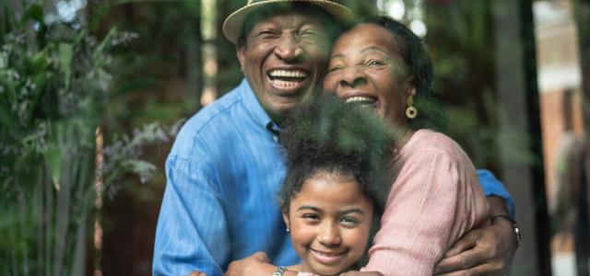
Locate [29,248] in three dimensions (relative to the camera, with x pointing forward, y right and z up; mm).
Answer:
(2789, -957, -401)

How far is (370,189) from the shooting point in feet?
7.03

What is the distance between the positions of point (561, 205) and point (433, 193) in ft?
3.35

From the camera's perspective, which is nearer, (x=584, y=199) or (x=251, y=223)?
(x=251, y=223)

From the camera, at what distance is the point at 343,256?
2.13 m

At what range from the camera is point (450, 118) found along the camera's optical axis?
2572mm

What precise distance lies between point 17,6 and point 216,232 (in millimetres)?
1211

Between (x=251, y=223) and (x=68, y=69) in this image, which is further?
(x=68, y=69)

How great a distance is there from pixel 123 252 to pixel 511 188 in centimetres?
137

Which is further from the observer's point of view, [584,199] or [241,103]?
[584,199]

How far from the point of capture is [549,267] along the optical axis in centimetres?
277

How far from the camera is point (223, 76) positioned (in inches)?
104

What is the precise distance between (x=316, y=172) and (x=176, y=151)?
52 centimetres

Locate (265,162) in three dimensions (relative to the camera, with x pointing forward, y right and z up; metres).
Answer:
(2.34, -0.09, -0.07)

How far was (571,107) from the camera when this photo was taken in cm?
288

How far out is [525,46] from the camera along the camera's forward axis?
9.22ft

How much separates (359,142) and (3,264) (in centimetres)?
143

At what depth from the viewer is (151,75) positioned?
2.73 m

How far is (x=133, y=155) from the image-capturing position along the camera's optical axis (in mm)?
2732

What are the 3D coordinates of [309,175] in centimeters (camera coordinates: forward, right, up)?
(216, 4, -10)

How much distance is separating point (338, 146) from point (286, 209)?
0.79 feet
